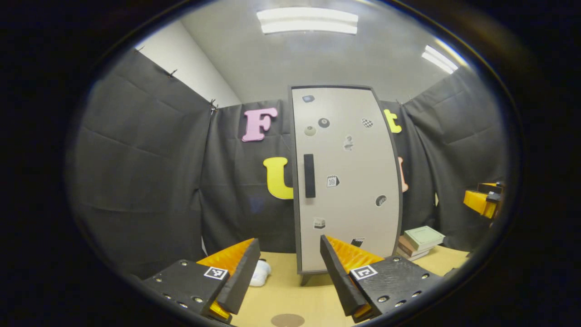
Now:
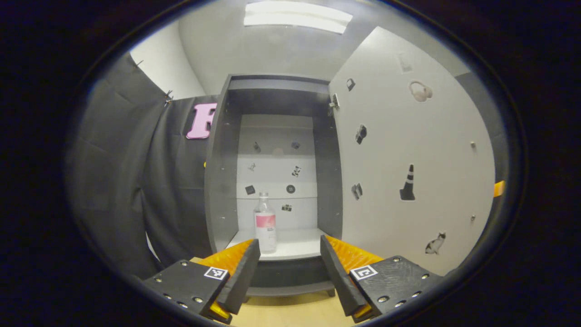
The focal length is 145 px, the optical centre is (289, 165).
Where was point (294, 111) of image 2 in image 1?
hidden
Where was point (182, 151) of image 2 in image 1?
[240, 152]
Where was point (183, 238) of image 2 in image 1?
[240, 231]
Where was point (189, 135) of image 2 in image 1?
[244, 138]
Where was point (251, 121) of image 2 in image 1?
hidden
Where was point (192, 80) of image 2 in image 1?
[227, 89]
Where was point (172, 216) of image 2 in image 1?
[232, 211]
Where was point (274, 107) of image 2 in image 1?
hidden
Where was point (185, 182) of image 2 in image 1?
[246, 180]
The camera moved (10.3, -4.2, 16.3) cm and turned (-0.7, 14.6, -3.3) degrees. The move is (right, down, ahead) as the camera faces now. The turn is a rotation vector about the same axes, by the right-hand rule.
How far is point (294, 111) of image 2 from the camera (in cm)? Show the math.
In image 1: hidden, so can't triangulate
Estimated depth ≈ 72.6 cm
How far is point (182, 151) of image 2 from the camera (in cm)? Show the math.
In image 1: (240, 152)
Lens distortion: too large to triangulate
Estimated depth ≈ 84.0 cm
